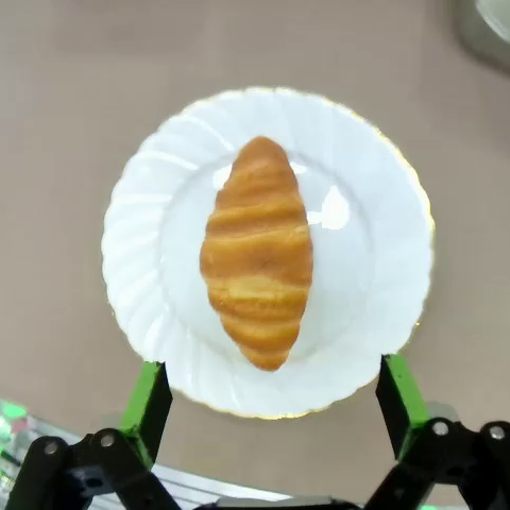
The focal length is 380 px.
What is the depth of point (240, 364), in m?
0.264
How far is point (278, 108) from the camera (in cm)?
22.9
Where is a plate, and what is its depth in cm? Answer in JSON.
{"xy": [366, 201], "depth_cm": 23.8}
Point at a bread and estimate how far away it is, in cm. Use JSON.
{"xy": [257, 249], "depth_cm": 21.4}
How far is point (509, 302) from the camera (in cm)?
24.9
